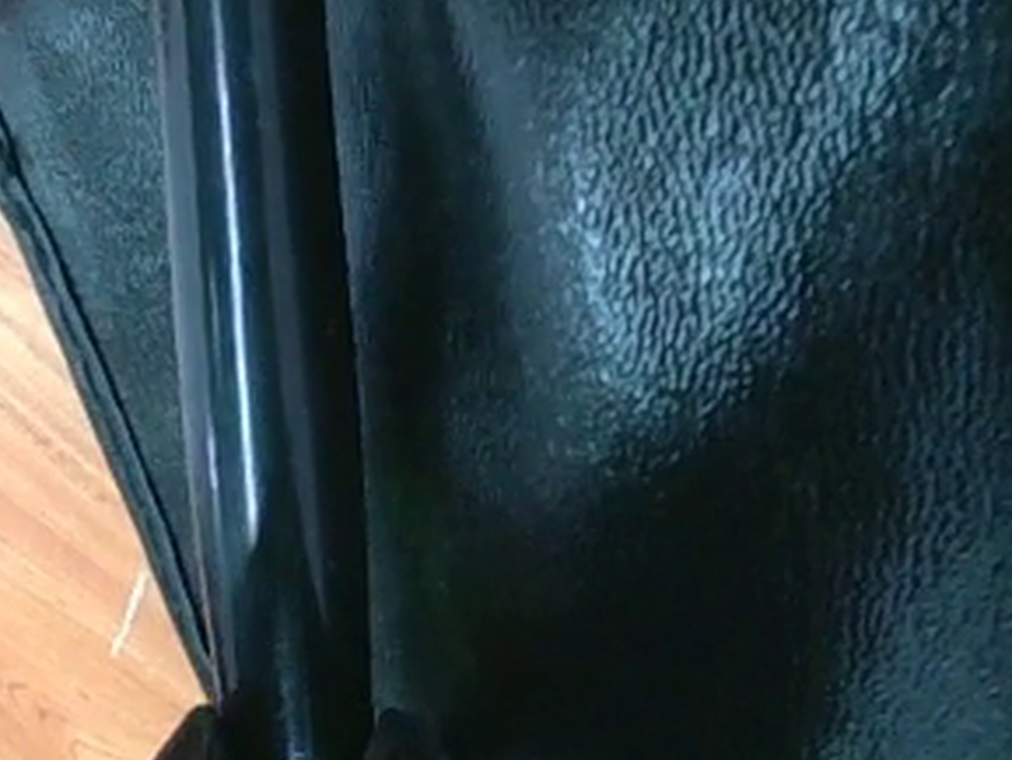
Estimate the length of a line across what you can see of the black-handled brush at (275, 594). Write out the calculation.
Actual size ≈ 1.4 cm
Edges: (200, 599), (364, 589)
Apparent size = √((364 - 200)² + (599 - 589)²) = 164 px
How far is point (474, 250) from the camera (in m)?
0.110
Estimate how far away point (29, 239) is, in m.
0.150
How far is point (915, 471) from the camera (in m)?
0.097
